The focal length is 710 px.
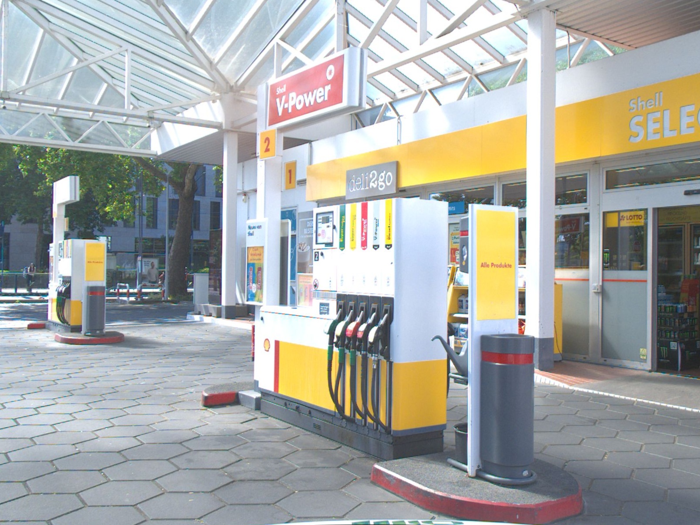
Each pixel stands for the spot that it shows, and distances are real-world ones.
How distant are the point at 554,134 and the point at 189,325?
11.8 m

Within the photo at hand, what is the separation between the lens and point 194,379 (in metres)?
9.52

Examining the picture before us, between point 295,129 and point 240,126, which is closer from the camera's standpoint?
point 295,129

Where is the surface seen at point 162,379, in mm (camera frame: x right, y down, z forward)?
(-2467, 1479, 9406)

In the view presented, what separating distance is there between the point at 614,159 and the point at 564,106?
1136 millimetres

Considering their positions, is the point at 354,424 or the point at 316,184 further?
the point at 316,184

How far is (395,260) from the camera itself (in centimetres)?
532

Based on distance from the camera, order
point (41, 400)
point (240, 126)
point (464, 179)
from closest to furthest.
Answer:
point (41, 400), point (464, 179), point (240, 126)

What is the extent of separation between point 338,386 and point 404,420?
0.87 metres

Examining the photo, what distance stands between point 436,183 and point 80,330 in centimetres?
779

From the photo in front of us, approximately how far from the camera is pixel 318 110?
21.9 ft

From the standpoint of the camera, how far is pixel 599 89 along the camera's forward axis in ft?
32.7

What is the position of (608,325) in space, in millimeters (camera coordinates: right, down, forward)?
(3715, 861, 10059)

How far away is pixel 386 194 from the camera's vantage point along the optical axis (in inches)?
549

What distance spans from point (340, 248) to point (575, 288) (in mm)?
5767

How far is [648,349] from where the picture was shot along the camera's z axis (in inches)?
372

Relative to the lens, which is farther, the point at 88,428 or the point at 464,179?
the point at 464,179

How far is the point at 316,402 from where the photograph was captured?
6292 millimetres

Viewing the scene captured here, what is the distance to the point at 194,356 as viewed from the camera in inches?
463

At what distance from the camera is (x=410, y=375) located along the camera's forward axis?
5.36 m

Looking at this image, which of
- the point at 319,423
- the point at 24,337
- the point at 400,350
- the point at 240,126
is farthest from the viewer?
the point at 240,126

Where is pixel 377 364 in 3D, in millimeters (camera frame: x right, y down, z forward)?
(211, 734, 5322)

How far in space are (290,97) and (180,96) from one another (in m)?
14.4
